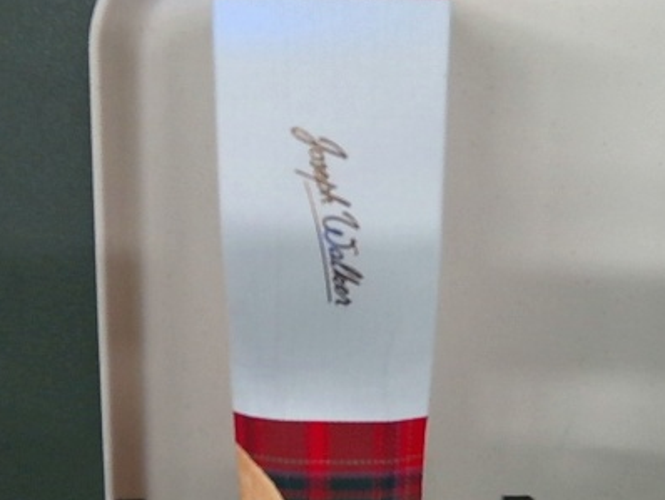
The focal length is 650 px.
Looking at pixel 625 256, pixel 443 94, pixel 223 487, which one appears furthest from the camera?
pixel 223 487

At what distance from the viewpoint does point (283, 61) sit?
109mm

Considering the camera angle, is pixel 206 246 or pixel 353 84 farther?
pixel 206 246

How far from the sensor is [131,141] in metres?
0.20

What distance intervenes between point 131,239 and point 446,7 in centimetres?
12.9

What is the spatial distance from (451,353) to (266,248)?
0.10 meters

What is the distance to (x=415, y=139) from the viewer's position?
0.11 metres

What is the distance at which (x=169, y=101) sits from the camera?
195mm

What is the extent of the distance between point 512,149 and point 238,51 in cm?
10.4

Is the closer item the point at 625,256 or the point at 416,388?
the point at 416,388

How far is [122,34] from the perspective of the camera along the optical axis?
19.0cm

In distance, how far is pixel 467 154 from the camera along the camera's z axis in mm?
189

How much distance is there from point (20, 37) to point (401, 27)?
0.457 feet

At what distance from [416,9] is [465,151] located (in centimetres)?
8.8

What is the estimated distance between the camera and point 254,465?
12.4 centimetres

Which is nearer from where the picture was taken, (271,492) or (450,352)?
(271,492)

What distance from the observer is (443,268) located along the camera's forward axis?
7.68 inches

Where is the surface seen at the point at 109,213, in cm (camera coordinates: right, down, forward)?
(-6.5, -1.0, 19.5)

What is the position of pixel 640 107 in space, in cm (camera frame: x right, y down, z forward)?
(8.8, -4.0, 18.2)

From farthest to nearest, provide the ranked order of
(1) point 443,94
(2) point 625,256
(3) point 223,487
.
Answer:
(3) point 223,487, (2) point 625,256, (1) point 443,94

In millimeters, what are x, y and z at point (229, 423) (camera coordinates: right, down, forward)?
(-33, 57, 210)

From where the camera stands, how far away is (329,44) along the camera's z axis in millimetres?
107

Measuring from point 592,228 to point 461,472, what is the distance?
0.09m
